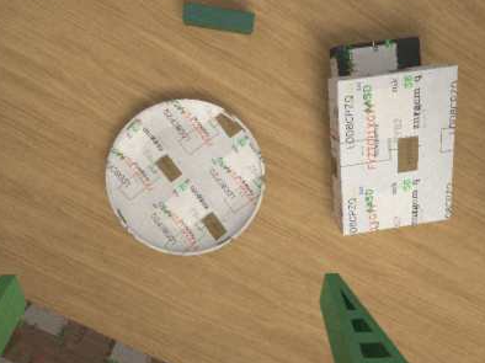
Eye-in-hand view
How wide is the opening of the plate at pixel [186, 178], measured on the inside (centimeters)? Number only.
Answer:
15
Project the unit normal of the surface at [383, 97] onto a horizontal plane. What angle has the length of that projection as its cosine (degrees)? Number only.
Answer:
79
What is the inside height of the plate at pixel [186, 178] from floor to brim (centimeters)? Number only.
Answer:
1
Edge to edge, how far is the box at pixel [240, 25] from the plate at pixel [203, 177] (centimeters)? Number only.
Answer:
7
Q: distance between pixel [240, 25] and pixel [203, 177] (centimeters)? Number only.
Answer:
15
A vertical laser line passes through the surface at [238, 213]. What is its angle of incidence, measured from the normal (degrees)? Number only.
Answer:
18
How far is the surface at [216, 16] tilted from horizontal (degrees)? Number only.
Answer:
0
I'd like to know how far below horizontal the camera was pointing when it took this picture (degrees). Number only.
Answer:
79
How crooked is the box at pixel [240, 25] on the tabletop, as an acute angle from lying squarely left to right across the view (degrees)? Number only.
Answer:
8
